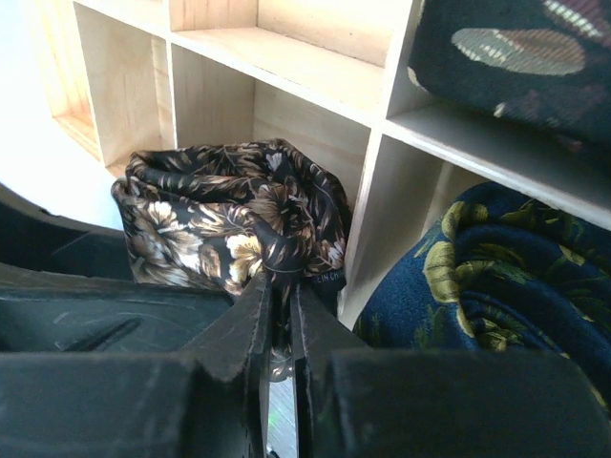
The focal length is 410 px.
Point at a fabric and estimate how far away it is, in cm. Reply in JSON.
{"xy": [234, 209], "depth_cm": 13.1}
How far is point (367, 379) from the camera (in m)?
0.033
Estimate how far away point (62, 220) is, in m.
0.183
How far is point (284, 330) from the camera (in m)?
0.119
